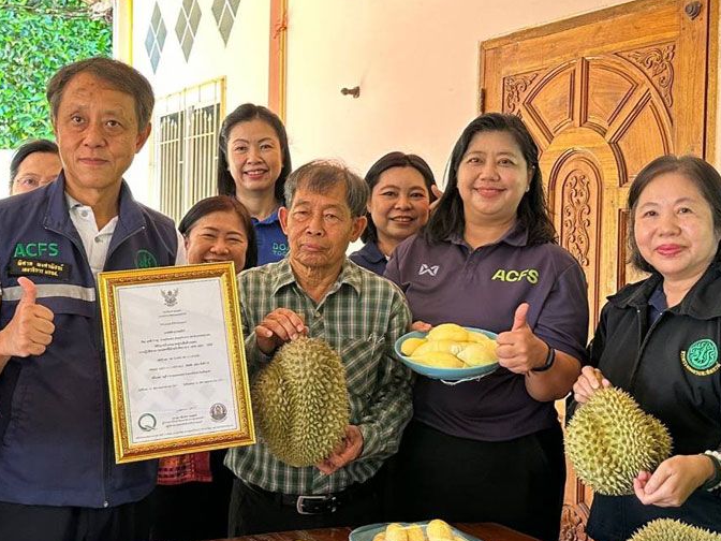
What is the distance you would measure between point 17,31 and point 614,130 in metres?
8.30

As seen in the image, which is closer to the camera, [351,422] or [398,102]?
[351,422]

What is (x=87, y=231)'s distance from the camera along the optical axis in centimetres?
229

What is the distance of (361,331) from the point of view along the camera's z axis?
8.20ft

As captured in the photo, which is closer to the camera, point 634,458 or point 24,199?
point 634,458

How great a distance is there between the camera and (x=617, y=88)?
384 cm

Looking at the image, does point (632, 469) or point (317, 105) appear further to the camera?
point (317, 105)

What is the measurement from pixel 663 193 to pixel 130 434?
138cm

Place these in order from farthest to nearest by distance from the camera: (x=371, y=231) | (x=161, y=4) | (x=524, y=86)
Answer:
(x=161, y=4) > (x=524, y=86) > (x=371, y=231)

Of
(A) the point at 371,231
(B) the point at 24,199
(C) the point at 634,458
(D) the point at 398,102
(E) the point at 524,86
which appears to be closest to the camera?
(C) the point at 634,458

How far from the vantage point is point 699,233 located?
7.26ft

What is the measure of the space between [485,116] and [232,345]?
1.07 metres

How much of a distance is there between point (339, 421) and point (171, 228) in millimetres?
745

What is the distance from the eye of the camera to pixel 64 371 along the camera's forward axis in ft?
7.13

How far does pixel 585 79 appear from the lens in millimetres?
3998

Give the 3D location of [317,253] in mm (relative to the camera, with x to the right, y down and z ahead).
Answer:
(-117, -44, 2454)

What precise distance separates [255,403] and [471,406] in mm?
656

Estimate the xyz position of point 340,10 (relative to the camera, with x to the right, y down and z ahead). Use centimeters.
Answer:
(-13, -169, 603)

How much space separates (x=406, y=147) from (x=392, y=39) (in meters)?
0.68

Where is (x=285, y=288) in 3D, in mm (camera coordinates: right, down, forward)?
(-205, 49, 2499)

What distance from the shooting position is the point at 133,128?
2321 millimetres

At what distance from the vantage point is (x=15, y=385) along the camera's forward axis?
85.4 inches

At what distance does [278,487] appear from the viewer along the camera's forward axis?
2.38m
